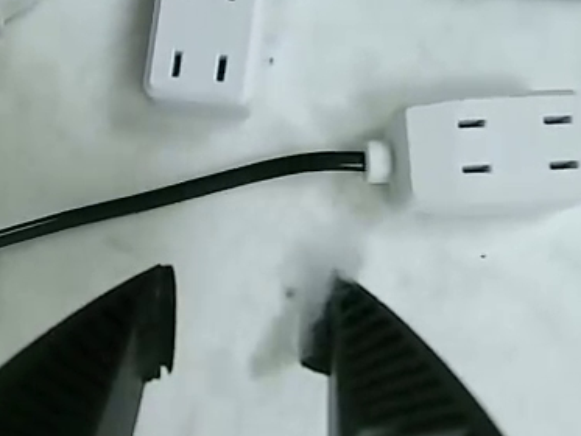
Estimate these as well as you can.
- How far away does the corded socket at pixel 491,154 sit from the point where this was shot?
- 181 mm
- Tell me the distance from the viewpoint to pixel 187,204.
- 194 mm
- If I'm looking through this camera, how far away is pixel 424,187?
- 179 mm
- What is the Euclidean distance between pixel 184,80 and the corded socket at pixel 491,154?
- 80 mm
- Taking 300 mm as the threshold, is pixel 301,357 beyond it from the camera? Answer yes or no.
- no
- Distance of pixel 310,256 from the lens?
- 194 mm
